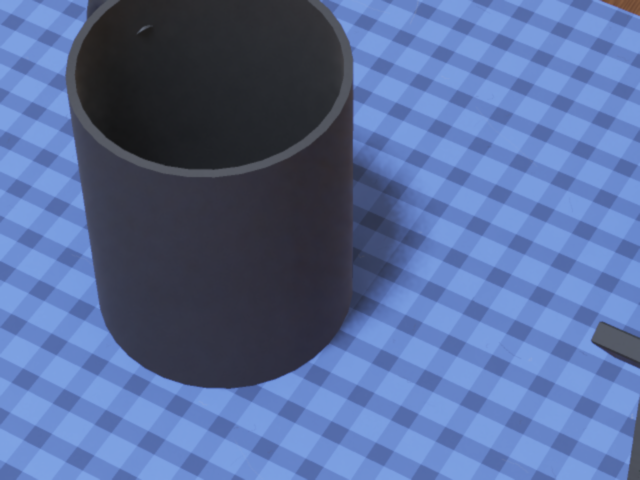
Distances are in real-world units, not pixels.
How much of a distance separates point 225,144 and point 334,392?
102 mm

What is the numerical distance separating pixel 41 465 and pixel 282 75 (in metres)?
0.16

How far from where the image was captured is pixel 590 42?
83.9cm

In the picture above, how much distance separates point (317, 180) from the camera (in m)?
0.67

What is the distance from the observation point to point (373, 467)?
71.8cm

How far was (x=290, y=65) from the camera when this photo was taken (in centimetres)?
72.8

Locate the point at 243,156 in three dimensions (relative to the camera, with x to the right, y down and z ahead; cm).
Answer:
(-2.8, -3.0, 77.6)

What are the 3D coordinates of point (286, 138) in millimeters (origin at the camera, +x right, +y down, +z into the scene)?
(-12, -36, 760)

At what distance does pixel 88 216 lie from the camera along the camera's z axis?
71.0 centimetres

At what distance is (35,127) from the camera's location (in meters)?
0.81

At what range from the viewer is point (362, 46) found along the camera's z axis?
839 millimetres

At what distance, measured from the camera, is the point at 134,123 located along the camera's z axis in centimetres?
74.4

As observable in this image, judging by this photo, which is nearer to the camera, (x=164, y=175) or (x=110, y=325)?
(x=164, y=175)

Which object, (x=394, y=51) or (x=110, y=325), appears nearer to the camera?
(x=110, y=325)

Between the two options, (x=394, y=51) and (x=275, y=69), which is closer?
(x=275, y=69)

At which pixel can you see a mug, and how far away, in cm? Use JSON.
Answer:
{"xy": [226, 235], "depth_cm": 67.2}

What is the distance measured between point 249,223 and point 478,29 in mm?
208

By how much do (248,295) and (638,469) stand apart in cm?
21.0
